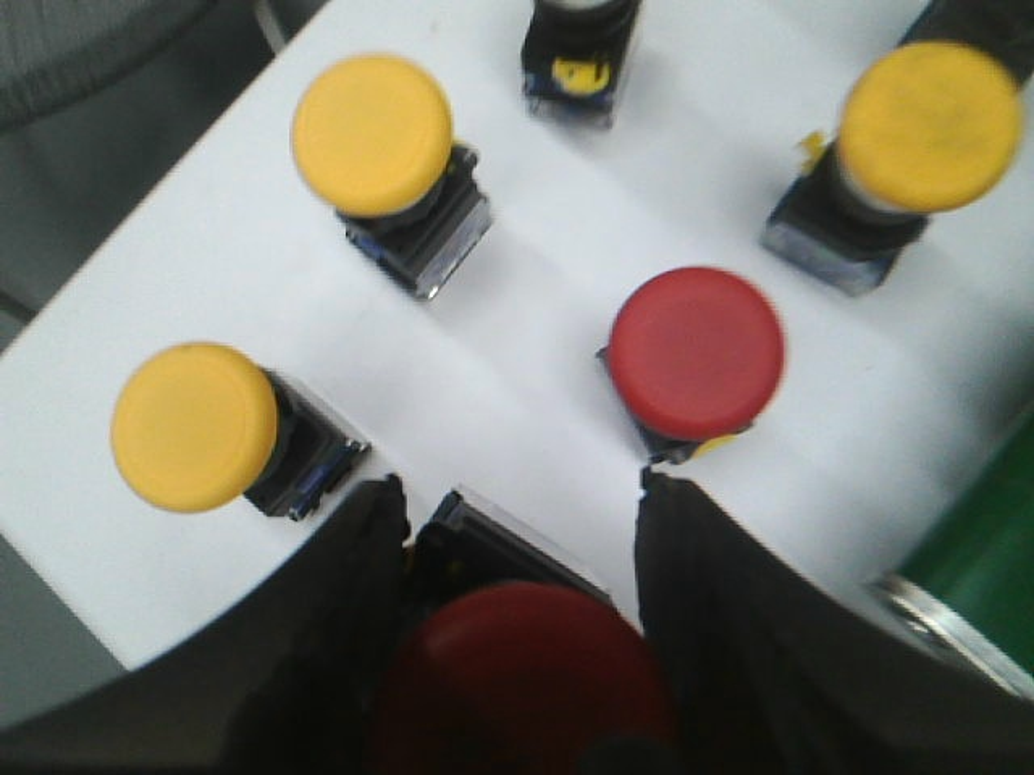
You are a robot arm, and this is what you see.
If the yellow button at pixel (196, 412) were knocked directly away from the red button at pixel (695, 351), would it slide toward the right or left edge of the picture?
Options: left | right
left

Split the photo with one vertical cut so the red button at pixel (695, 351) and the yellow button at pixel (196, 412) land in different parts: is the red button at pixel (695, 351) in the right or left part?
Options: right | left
right

